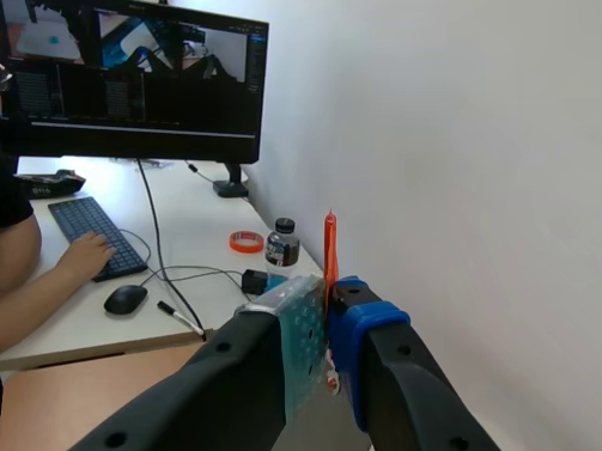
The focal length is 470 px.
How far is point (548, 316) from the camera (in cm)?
68.7
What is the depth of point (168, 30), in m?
1.098
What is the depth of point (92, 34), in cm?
103.5
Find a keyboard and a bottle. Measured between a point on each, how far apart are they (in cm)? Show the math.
Keyboard: at (77, 215), depth ~ 121.1 cm
Bottle: at (283, 248), depth ~ 95.7 cm
Difference across the image ~ 59.9 cm
Depth difference = 121.1 - 95.7 = 25.4 cm
Straight-line distance = sqrt(difference across the image**2 + depth difference**2) = sqrt(59.9**2 + 25.4**2) = 65.1 cm
